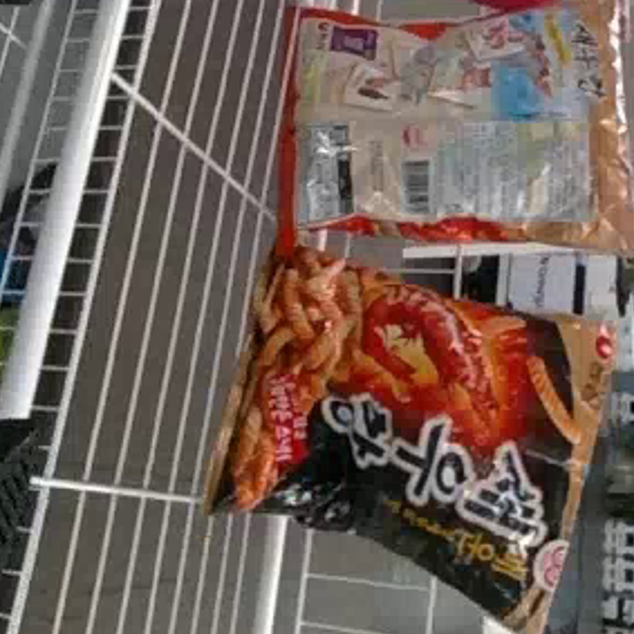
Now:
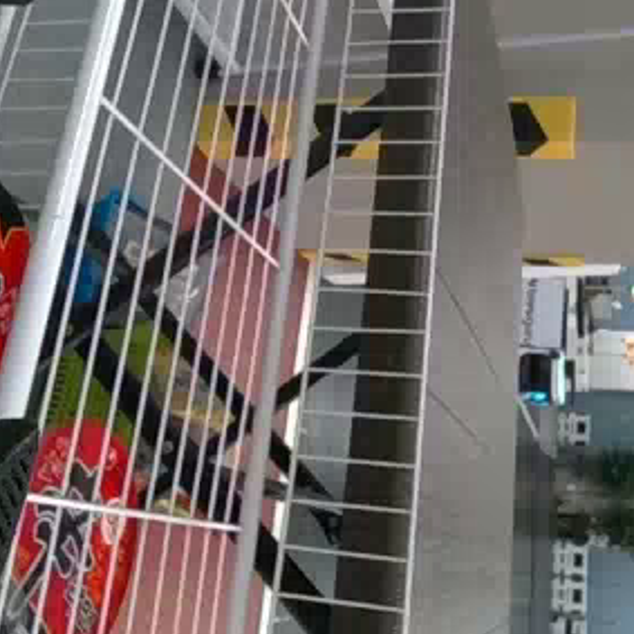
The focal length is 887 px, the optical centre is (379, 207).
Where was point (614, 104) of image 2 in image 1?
out of view
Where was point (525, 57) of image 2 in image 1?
hidden
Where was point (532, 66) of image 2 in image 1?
hidden
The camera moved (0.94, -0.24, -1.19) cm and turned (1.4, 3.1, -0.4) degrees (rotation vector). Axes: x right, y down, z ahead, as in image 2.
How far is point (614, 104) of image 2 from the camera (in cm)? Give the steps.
In image 1: out of view, so can't triangulate
Depth ≈ 167.6 cm
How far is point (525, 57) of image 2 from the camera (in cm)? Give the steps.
In image 1: hidden, so can't triangulate
Depth ≈ 175.9 cm
